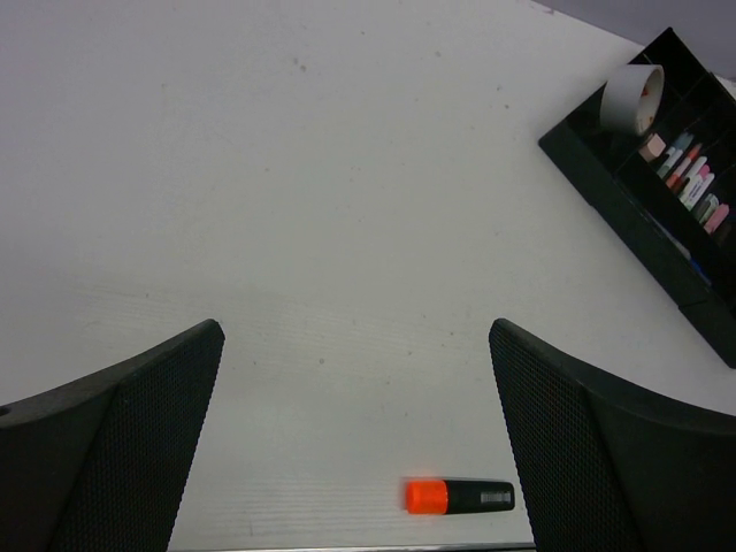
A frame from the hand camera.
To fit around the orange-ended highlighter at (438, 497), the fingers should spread 27 mm.
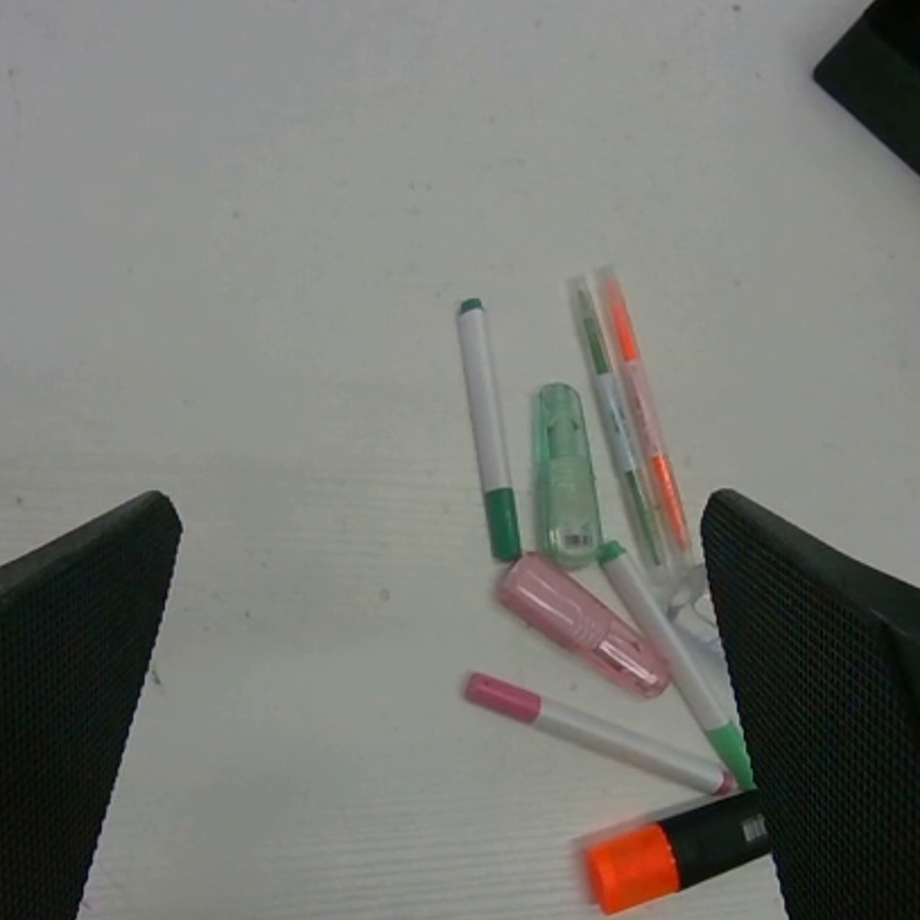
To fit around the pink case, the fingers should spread 24 mm.
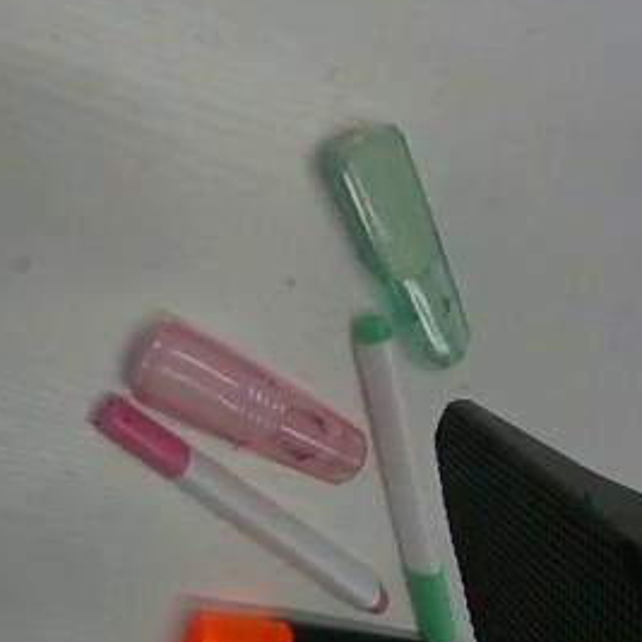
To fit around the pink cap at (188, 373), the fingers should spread 24 mm.
